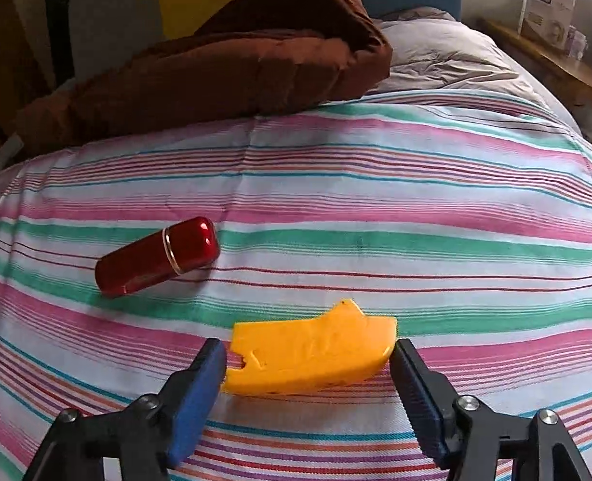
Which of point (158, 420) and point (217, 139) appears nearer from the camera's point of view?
point (158, 420)

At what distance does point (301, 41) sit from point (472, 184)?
16.8 cm

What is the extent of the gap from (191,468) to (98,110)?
1.045 ft

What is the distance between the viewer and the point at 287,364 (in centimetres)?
10.3

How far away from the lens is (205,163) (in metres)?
0.207

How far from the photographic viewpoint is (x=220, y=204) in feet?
0.594

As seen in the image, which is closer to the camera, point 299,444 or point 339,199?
point 299,444

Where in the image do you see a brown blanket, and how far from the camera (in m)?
(233, 57), 0.194 m

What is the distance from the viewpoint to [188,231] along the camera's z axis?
0.466 feet

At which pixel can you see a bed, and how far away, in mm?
(358,226), 162 mm

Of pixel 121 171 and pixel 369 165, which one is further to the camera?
pixel 121 171

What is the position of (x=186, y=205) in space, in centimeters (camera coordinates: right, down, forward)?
(-7.1, -2.4, 18.4)

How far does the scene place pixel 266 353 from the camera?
0.106 meters

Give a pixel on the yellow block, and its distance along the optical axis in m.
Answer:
(310, 352), 0.104 m

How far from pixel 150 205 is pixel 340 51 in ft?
0.576

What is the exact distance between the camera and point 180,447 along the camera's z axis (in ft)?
0.197

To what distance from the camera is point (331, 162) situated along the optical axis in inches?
7.67

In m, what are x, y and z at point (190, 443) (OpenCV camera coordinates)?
(-0.032, 0.058, 0.068)

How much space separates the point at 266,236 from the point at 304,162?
6.4 centimetres

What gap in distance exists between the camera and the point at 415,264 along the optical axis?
14.5cm
